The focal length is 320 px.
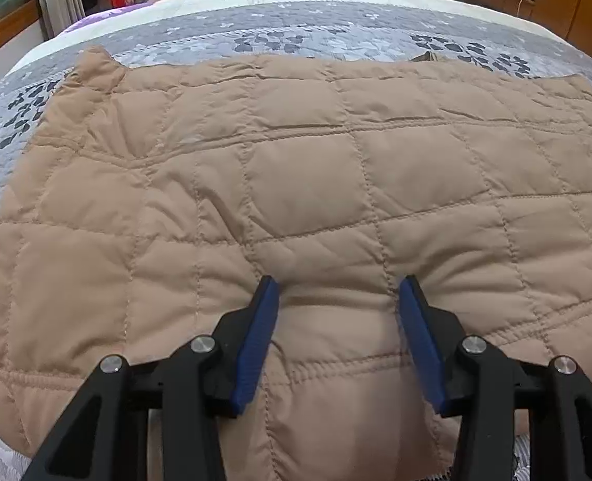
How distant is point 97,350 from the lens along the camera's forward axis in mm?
111

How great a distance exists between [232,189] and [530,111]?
0.217m

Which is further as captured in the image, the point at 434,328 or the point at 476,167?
the point at 476,167

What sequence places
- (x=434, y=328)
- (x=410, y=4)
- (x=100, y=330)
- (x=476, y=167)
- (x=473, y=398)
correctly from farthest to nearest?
1. (x=410, y=4)
2. (x=476, y=167)
3. (x=100, y=330)
4. (x=434, y=328)
5. (x=473, y=398)

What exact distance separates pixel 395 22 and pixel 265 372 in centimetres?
47.9

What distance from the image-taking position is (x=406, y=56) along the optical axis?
30.0 centimetres

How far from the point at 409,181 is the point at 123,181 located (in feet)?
0.502

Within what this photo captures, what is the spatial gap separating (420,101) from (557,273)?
0.435 feet

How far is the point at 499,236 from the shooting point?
0.129 meters

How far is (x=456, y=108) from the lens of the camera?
6.88 inches

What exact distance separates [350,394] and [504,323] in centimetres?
7.1

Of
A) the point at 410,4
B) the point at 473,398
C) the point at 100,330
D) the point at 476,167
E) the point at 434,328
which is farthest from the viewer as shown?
the point at 410,4

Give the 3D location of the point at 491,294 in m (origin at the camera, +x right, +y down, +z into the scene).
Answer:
(0.084, 0.026, 0.120)

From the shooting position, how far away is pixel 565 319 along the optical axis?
0.354ft

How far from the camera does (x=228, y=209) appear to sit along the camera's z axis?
148 mm

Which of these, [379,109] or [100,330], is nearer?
[100,330]

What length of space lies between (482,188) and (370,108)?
0.264ft

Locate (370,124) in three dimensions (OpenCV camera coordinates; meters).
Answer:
(0.041, -0.064, 0.166)

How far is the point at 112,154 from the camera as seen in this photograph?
0.543 ft

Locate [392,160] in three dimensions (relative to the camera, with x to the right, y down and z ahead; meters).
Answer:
(0.048, -0.040, 0.151)

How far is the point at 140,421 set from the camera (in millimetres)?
73

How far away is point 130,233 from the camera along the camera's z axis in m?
0.143
